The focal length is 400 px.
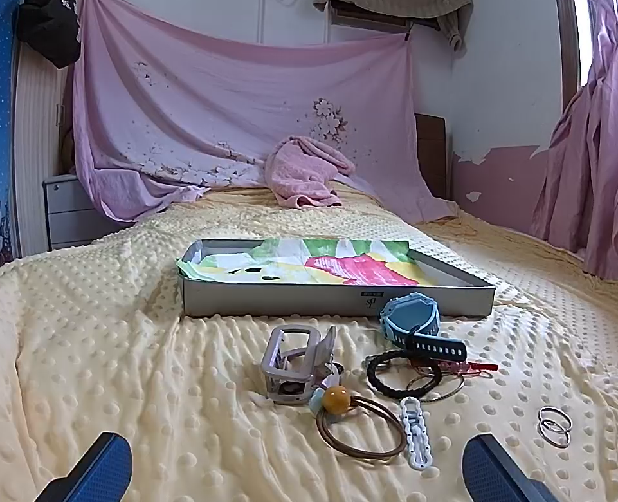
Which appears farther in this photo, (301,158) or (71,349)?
(301,158)

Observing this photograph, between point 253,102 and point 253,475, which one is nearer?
point 253,475

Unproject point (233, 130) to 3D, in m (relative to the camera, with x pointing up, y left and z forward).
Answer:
(0.553, 0.331, 1.716)

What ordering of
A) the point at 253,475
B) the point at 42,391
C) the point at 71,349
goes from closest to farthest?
the point at 253,475 → the point at 42,391 → the point at 71,349

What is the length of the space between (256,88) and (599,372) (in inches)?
71.78

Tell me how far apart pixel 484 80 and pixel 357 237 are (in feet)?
4.562

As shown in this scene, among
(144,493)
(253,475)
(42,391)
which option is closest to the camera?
(144,493)

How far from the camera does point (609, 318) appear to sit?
0.624m

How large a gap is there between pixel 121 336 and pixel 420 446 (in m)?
0.241

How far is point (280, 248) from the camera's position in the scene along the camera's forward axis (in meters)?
0.603

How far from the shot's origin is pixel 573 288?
31.98 inches

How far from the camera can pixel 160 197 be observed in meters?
1.434

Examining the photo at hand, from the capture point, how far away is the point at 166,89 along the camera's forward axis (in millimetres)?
1654

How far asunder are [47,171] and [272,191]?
0.956 meters

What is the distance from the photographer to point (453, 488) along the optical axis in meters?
0.171

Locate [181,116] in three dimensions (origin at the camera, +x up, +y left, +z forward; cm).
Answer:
(61.1, 54.8, 162.5)

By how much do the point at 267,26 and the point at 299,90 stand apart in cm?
41.4

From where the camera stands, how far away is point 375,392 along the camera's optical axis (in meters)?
0.265

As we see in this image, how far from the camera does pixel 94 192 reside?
54.03 inches

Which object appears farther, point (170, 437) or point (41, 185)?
point (41, 185)

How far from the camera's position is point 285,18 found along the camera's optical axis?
1823 millimetres

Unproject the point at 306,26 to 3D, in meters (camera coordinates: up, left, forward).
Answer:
(1.197, 0.005, 1.850)

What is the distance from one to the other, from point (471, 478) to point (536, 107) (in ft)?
5.435
